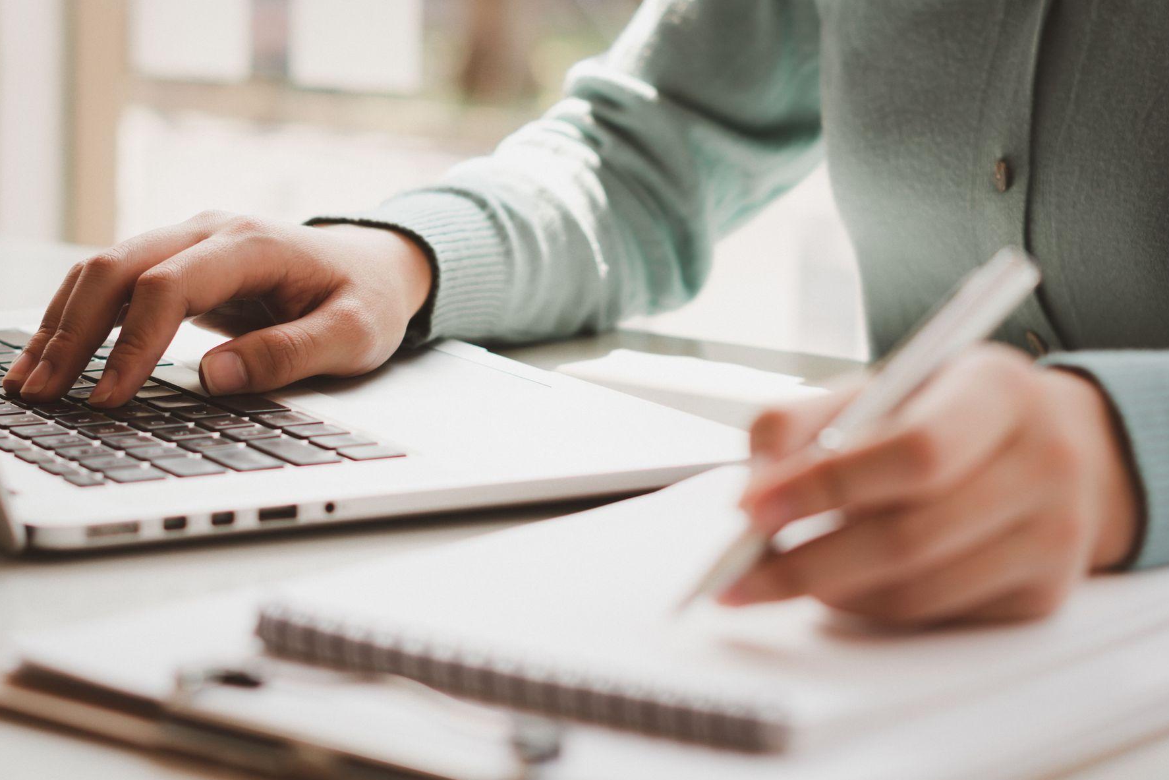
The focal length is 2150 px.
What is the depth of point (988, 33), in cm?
95.7
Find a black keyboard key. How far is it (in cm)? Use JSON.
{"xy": [295, 451], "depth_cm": 68.5}
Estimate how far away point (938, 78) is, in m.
0.986
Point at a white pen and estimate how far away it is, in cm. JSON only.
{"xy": [901, 382], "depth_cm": 51.9}
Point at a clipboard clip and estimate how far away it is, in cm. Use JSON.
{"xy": [453, 710], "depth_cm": 48.3}
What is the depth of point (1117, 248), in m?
0.903
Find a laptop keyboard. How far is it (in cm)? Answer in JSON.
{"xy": [145, 426], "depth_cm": 71.1}
